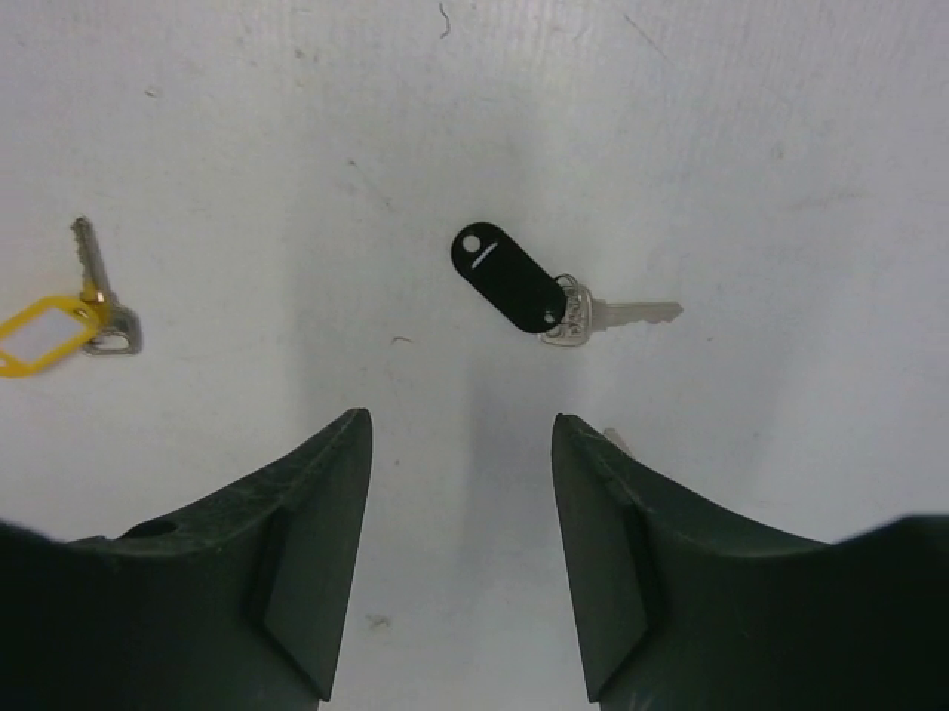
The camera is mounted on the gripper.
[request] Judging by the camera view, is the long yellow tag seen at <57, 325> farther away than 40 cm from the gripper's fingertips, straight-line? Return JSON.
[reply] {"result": false}
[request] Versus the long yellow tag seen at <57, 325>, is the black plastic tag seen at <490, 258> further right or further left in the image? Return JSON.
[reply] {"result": "right"}
